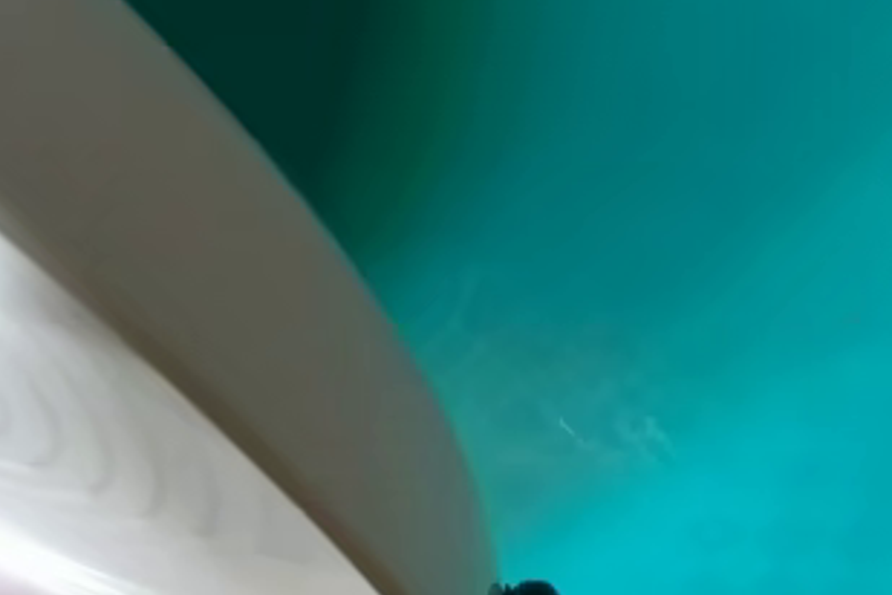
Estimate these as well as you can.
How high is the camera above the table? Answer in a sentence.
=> The camera is at 176 millimetres.
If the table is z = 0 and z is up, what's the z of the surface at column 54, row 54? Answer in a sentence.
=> It's 121 millimetres up.
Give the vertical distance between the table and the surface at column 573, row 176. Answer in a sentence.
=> It's 0 millimetres up.
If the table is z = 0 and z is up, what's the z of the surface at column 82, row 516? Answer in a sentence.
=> Its height is 67 millimetres.
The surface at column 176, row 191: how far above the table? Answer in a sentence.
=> It's 121 millimetres up.
